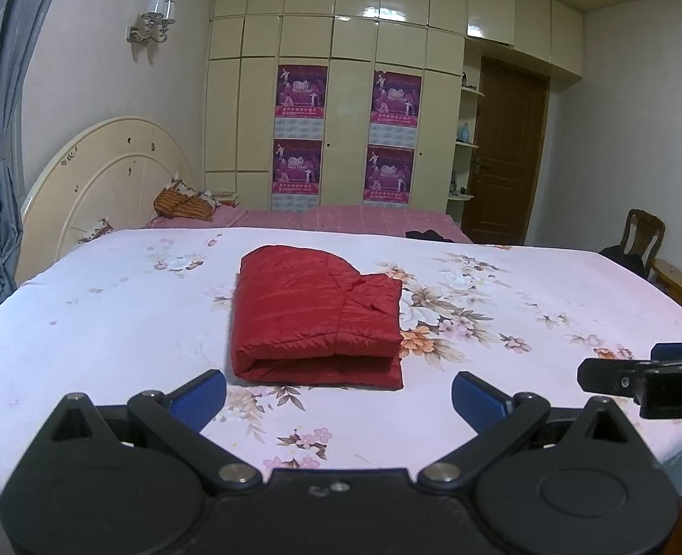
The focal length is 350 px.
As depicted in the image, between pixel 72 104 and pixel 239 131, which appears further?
pixel 239 131

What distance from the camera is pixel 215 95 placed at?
7.728 ft

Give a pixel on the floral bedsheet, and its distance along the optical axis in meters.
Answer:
(559, 301), 0.702 meters

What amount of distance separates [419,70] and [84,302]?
2.732 meters

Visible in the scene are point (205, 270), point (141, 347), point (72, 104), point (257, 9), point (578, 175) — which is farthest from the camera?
point (578, 175)

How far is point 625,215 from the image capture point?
206.2 cm

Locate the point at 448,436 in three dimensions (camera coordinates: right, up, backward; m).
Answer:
(0.121, -0.177, -0.347)

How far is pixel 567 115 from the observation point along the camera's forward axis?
8.762ft

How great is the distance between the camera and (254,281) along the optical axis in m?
0.525

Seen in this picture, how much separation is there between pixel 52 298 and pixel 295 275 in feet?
1.654

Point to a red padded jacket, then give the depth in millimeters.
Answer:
[319, 317], 425 millimeters

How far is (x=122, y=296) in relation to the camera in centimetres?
55.8

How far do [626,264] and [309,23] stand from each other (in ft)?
9.653

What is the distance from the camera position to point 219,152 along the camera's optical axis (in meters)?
2.565

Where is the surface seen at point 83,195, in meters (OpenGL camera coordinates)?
(-1.045, 0.347, -1.100)

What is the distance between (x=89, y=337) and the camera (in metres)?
0.432

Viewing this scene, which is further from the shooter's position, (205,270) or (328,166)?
(328,166)

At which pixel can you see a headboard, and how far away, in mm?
[102,180], 1222 mm

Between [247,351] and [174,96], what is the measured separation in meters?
2.174

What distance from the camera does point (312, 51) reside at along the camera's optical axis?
7.444ft
